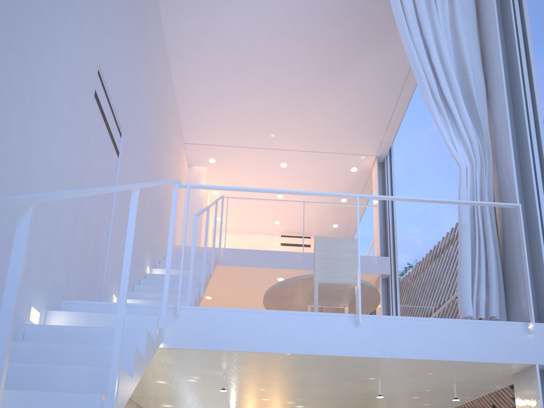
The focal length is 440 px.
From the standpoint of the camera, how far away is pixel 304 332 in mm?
1573

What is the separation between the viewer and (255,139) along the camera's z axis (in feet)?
14.5

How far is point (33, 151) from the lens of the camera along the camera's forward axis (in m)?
1.52

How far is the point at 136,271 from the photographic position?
2.61 metres

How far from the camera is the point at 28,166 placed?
147 centimetres

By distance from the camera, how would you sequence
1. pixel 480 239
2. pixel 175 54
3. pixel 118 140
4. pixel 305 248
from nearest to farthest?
pixel 480 239 < pixel 118 140 < pixel 175 54 < pixel 305 248

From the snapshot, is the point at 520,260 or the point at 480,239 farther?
the point at 480,239

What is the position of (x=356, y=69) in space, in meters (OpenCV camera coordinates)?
(0.61, -0.89, 3.84)

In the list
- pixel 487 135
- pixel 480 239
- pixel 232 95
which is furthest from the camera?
pixel 232 95

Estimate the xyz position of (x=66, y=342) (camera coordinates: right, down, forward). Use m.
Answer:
(-0.62, 0.39, 1.29)

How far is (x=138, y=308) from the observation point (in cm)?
159

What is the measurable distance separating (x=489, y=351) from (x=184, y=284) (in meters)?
1.73

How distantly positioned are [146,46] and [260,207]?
232 centimetres

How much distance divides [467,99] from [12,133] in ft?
6.47

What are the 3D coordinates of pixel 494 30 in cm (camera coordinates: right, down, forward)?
(102, -73, 250)

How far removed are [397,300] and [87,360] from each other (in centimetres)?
301

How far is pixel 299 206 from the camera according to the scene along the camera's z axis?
16.9ft

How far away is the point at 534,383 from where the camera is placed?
1.53 m

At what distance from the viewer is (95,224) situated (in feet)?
6.62

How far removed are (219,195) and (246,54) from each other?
1590 mm

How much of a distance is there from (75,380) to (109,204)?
132 centimetres

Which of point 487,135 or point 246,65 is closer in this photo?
point 487,135

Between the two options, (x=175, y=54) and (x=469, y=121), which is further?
(x=175, y=54)
